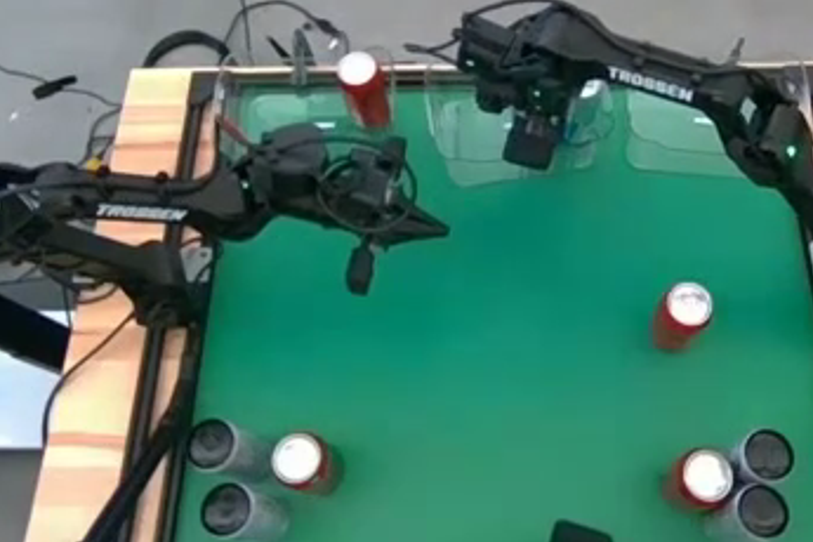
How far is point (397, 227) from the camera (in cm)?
86.0
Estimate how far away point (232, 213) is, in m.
0.814
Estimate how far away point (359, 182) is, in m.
0.807
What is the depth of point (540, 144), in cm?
95.0
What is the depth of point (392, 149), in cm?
89.0
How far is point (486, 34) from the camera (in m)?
0.845
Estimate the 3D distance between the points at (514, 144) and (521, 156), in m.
0.018
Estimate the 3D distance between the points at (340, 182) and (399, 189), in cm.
6.7
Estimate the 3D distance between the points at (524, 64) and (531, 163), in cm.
18.0
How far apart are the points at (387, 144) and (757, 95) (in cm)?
42.3
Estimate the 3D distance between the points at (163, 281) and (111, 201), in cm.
19.0
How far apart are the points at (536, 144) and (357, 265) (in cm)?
27.6
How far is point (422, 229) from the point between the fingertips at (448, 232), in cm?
3.3
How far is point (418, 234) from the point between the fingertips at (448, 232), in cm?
3.7
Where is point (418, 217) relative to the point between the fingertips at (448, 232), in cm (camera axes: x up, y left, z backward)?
1.7, 3.6, 0.7
